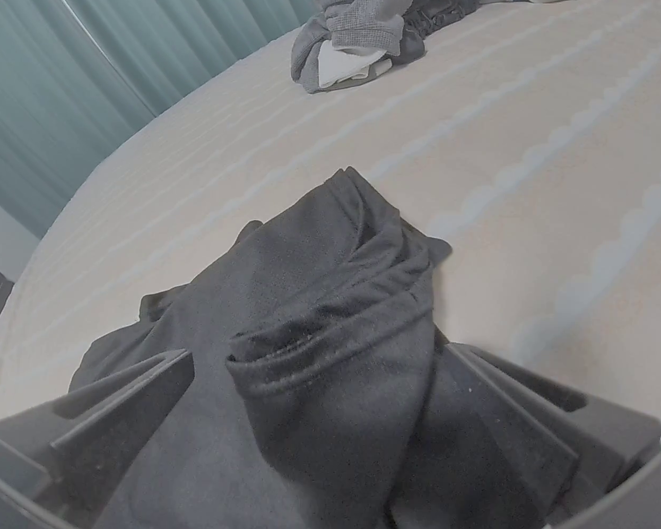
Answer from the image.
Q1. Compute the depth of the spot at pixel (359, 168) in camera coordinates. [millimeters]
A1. Approx. 212 mm

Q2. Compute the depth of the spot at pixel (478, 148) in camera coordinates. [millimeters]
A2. Approx. 172 mm

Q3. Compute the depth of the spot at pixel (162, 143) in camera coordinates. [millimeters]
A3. Approx. 596 mm

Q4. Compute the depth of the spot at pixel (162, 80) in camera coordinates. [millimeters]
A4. Approx. 1130 mm

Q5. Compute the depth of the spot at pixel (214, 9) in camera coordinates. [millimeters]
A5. Approx. 935 mm

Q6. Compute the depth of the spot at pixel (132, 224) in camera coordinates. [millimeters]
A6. Approx. 360 mm

